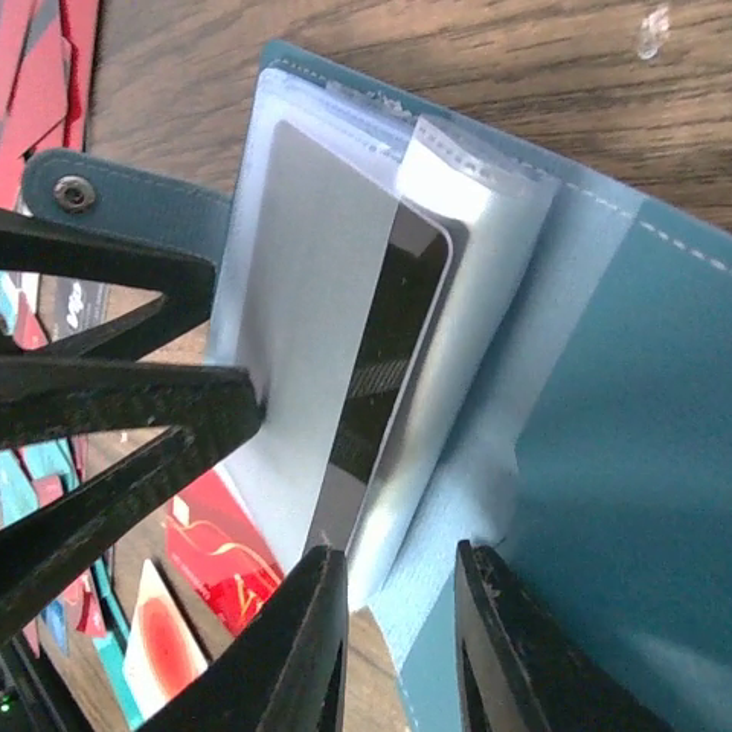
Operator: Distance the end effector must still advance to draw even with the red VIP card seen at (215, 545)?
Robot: 7.9 cm.
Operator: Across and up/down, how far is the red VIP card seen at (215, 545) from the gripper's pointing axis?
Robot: Shift 6.0 cm left and 6.4 cm down.
